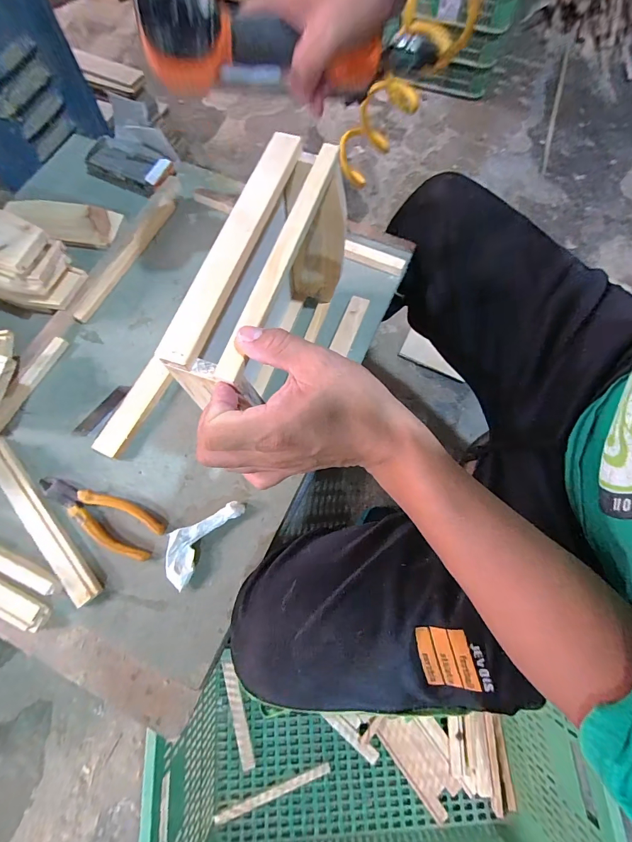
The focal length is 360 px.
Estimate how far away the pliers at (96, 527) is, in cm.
40.3
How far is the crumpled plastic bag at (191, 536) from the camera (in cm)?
39.3
